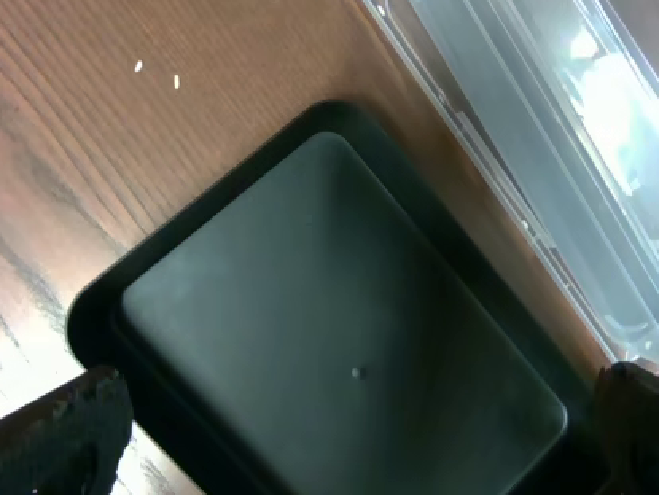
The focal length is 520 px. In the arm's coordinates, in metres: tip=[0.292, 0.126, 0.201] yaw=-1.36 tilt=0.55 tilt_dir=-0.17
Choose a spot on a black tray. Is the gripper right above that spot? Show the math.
Black tray: pixel (330, 350)
Where the gripper would land: (276, 286)
Offset right in the picture ~ 0.032 m
Offset up in the picture ~ -0.037 m
Picture right, in the arm's axes = (cos(yaw), sin(yaw)) = (cos(-1.36), sin(-1.36)) = (0.209, -0.978)
Picture up, in the arm's axes = (-sin(yaw), cos(yaw)) = (0.978, 0.209)
Move = offset right * picture right + offset up * picture up = 0.032 * (0.209, -0.978) + (-0.037) * (0.978, 0.209) = (-0.029, -0.039) m
Target = tip + move = (0.292, 0.126) + (-0.029, -0.039) = (0.263, 0.087) m
Distance to move = sqrt((-0.029)**2 + (-0.039)**2) = 0.049 m
Lined up (within 0.02 m)? 0.049 >= 0.02, so no
